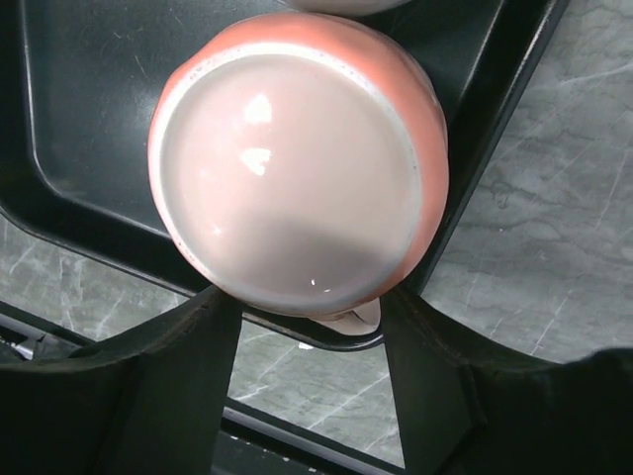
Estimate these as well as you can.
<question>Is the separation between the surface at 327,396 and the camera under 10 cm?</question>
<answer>nope</answer>
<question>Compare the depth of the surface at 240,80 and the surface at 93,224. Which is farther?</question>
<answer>the surface at 93,224</answer>
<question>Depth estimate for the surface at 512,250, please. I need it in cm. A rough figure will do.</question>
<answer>18 cm</answer>
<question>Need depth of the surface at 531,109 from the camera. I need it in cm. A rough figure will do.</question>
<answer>16 cm</answer>
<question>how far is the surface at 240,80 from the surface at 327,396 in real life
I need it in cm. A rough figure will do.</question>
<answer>21 cm</answer>
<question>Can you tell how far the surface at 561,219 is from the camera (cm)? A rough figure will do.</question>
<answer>17 cm</answer>
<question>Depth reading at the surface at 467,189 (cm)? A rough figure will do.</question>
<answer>15 cm</answer>
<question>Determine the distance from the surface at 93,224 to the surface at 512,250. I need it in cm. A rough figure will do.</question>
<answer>23 cm</answer>
